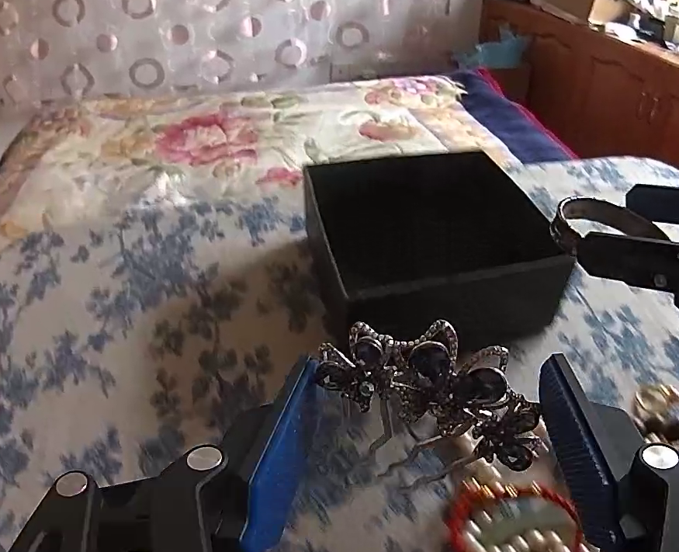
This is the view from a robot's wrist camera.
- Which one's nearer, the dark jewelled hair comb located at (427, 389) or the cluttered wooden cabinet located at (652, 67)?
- The dark jewelled hair comb.
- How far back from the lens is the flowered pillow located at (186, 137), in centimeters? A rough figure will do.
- Around 114 centimeters.
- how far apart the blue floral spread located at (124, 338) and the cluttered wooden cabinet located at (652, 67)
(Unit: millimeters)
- Around 1615 millimeters.
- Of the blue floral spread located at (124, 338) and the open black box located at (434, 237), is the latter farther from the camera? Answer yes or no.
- Yes.
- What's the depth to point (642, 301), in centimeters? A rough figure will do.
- Around 28 centimeters.
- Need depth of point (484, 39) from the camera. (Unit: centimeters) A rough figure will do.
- Around 204 centimeters.
